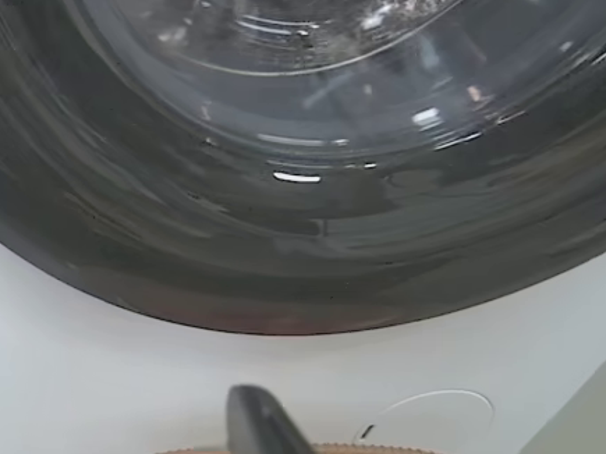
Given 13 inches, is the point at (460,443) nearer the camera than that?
no
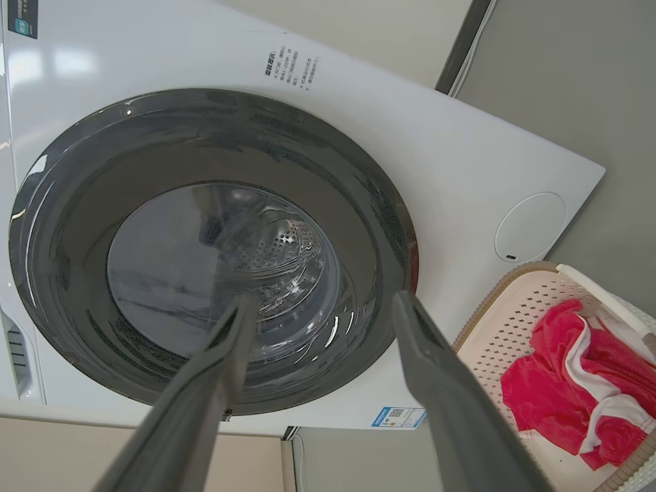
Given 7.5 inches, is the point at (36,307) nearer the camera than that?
no
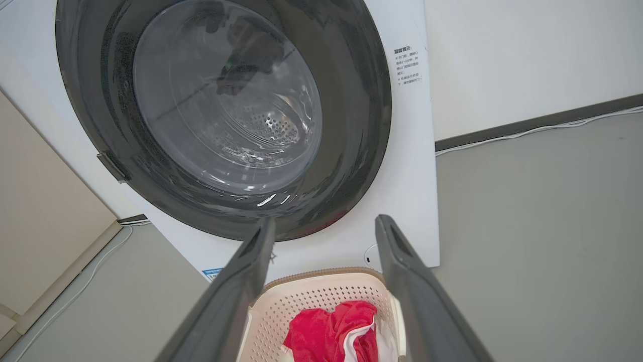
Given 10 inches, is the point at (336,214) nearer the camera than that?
no
